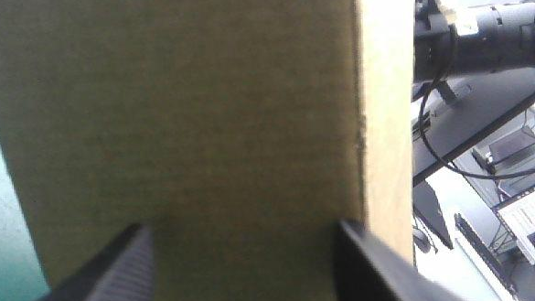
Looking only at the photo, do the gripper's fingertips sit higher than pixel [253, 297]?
yes
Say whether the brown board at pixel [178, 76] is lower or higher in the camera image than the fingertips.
higher
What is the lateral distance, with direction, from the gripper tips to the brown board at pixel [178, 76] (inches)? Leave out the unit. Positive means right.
-0.6
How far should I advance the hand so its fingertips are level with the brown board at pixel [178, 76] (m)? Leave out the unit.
0.006
